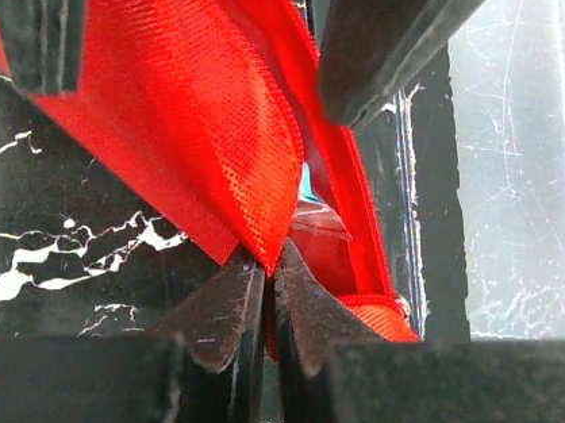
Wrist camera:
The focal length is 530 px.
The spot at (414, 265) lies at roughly 36 cm from the camera.
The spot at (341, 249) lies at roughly 18 cm from the camera.
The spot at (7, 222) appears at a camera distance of 22 cm.
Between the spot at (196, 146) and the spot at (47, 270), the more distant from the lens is the spot at (47, 270).
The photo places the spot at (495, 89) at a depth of 41 cm.
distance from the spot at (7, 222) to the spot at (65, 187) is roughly 3 cm
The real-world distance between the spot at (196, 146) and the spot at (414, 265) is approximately 28 cm.
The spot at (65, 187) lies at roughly 23 cm from the camera.
